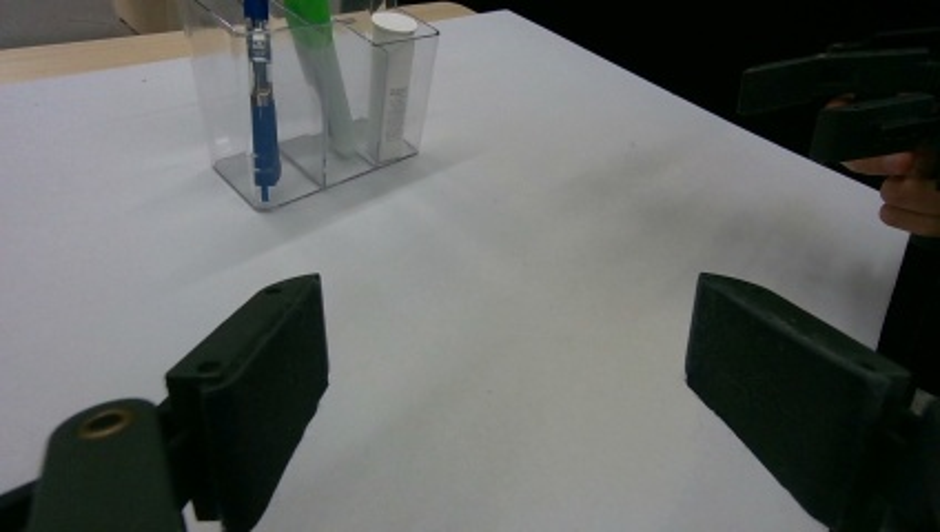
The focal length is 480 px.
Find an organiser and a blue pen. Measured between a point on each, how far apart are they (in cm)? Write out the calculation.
Organiser: pixel (315, 85), depth ≈ 24.4 cm
Blue pen: pixel (264, 156), depth ≈ 25.0 cm
Gap across the image ≈ 4.5 cm
Depth gap = 25.0 - 24.4 = 0.6 cm
Total distance = sqrt(gap across the image^2 + depth gap^2) = sqrt(4.5^2 + 0.6^2) = 4.5 cm
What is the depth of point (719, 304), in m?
0.08
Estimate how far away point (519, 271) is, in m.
0.28
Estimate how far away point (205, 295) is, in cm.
22.5
